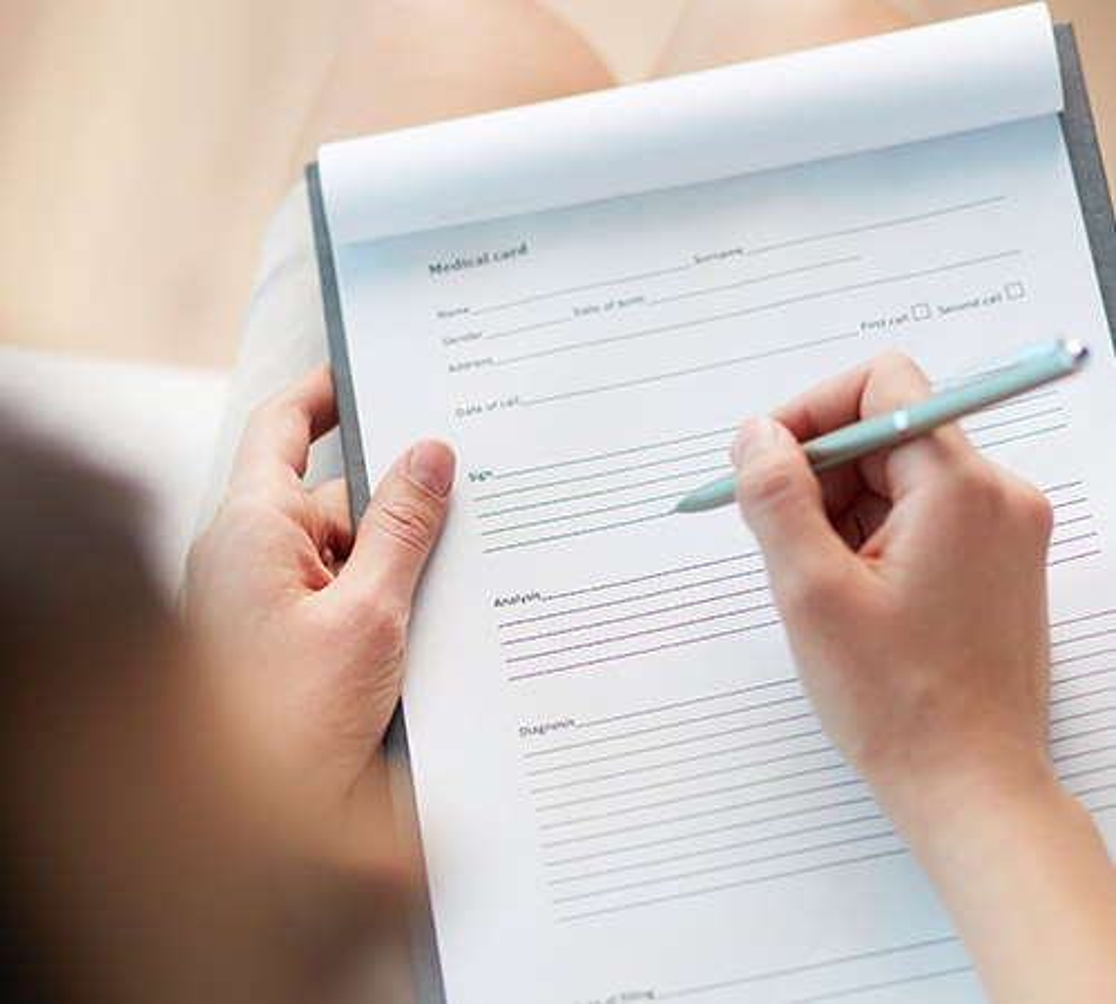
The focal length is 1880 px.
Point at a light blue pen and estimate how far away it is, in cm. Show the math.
Position in the image: (920, 416)
Endpoints: (675, 509), (1085, 349)
Size in the image = sqrt((1085 - 675)^2 + (509 - 349)^2) = 440 px
Actual size: about 12.6 cm
Distance from the camera = focal length * actual size / size in the image = 1880 * 12.6 / 440 = 53.8 cm
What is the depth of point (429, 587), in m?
0.63
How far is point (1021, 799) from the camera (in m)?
0.54
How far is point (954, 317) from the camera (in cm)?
62.7
